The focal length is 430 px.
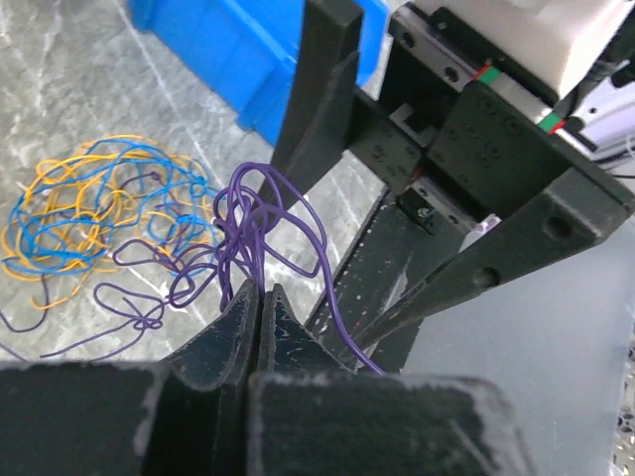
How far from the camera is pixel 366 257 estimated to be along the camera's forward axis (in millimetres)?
488

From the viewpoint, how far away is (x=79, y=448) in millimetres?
29

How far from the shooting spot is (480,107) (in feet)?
0.46

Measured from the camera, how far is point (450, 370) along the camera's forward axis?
0.51 metres

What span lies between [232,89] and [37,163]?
187 millimetres

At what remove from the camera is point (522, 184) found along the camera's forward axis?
0.15 metres

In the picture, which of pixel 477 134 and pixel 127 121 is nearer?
pixel 477 134

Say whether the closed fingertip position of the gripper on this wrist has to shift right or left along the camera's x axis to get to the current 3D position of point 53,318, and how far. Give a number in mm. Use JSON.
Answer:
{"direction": "left", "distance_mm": 187}

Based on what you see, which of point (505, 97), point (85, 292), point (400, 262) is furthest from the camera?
point (400, 262)

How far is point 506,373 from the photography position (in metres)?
0.56

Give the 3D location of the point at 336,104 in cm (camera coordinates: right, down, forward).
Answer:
(0.8, -5.4, 17.5)

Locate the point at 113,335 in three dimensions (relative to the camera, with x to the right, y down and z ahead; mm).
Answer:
(-166, 79, 334)

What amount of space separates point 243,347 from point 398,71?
136 millimetres

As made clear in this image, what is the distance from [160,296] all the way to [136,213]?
0.248ft

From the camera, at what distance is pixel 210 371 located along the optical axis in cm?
7.3

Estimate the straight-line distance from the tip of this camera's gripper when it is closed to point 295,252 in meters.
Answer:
0.29

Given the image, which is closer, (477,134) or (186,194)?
(477,134)

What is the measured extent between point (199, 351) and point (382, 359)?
0.40 metres

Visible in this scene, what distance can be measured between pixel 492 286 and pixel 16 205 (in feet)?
1.12

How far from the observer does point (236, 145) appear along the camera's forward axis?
1.425 ft

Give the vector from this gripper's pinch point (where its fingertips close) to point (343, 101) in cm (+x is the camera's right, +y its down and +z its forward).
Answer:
(2.9, -7.5, 3.1)

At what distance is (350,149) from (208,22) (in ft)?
0.73

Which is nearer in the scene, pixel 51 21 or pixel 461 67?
pixel 461 67

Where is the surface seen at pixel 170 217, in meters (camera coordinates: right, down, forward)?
(-0.134, -0.019, 0.381)

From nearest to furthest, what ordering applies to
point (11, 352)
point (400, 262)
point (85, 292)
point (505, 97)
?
point (505, 97) < point (11, 352) < point (85, 292) < point (400, 262)

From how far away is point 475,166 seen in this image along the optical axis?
0.528ft

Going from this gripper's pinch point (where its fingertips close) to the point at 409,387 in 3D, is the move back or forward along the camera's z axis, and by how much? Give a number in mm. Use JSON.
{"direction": "back", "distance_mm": 114}
